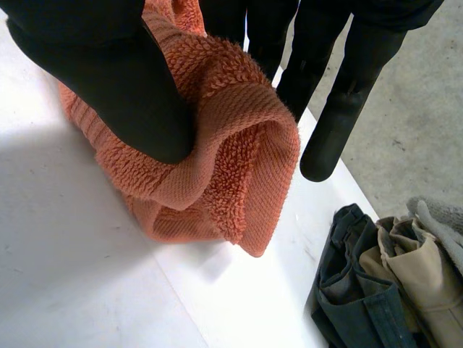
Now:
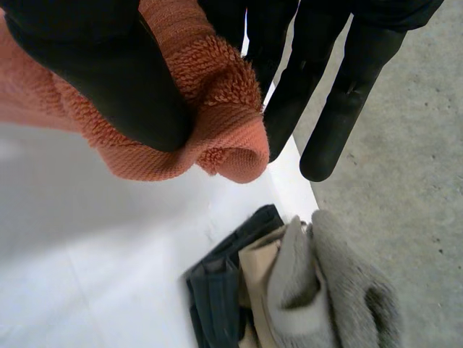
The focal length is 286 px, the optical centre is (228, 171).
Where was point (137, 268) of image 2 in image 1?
[263, 311]
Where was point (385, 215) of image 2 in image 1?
[452, 197]
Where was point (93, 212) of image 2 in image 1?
[197, 244]
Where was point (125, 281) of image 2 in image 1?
[257, 333]
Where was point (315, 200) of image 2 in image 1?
[365, 197]
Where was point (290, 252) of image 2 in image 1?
[454, 243]
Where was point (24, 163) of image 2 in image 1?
[105, 187]
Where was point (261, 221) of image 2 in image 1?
[350, 225]
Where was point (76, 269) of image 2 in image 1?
[203, 329]
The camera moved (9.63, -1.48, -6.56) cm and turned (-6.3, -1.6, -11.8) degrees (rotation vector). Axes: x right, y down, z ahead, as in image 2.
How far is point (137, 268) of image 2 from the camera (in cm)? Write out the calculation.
In image 1: (263, 311)
Lens distortion: small
Without the rotation = (263, 311) rotated by (6.3, 1.6, 11.8) degrees = (244, 279)
Parallax in x = 244 - 137 = 107 px
Pixels from centre = 244 - 228 = 16 px
Depth = (focal length * move right - pixels from centre * move ahead) / parallax = (286 * 9.63 - 16 * (-6.56)) / 107 = (2754.18 - (-104.96)) / 107 = 2859.14 / 107 = 26.7 cm
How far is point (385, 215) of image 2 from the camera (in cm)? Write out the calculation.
In image 1: (452, 197)
Lens distortion: small
Without the rotation = (452, 197) rotated by (6.3, 1.6, 11.8) degrees = (455, 212)
Parallax in x = 455 - 385 = 70 px
Pixels from centre = 455 - 228 = 227 px
Depth = (focal length * move right - pixels from centre * move ahead) / parallax = (286 * 9.63 - 227 * (-6.56)) / 70 = (2754.18 - (-1489.12)) / 70 = 4243.3 / 70 = 60.6 cm
